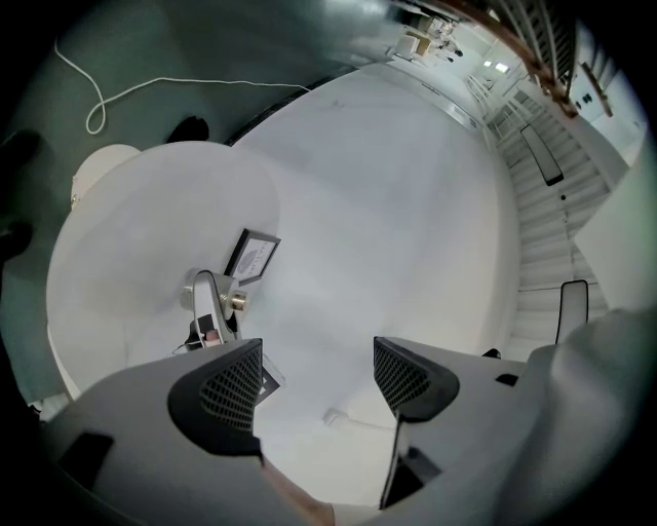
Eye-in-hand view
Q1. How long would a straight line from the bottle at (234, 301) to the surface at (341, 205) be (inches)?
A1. It's about 25.8 inches.

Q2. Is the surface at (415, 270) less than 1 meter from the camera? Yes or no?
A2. yes

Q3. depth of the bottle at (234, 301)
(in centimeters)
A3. About 20.2 centimeters from the camera.

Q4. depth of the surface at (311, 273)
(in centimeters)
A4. Estimated at 65.3 centimeters.

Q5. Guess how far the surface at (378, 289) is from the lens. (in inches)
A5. Somewhere near 26.4 inches.

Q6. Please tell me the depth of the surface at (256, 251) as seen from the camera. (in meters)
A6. I'd estimate 0.374 meters.

